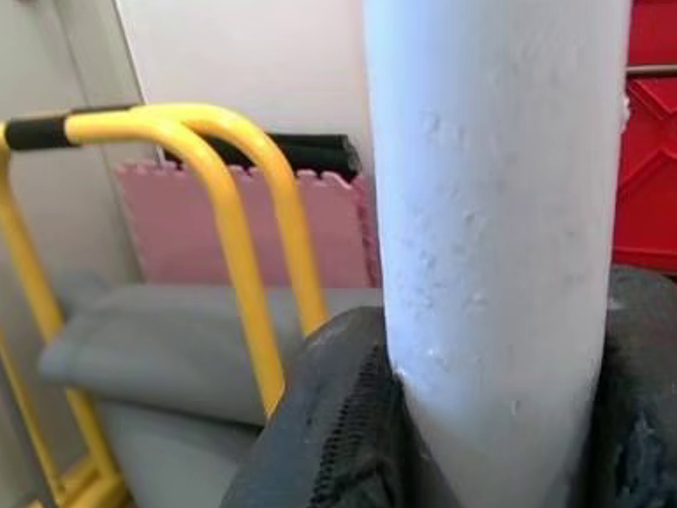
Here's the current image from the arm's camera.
distance from camera to the surface at (387, 125): 2.5 inches
the grey pole seen at (491, 192) observed depth: 2.3 inches
the surface at (132, 43) z distance from camera: 53.2 inches
foreground pick, the surface at (431, 176) vs the surface at (14, 148): the surface at (431, 176)
viewer distance to the surface at (561, 470): 2.8 inches
the surface at (465, 236) distance from viewpoint: 2.4 inches
lens-to-surface at (586, 280) distance: 2.5 inches
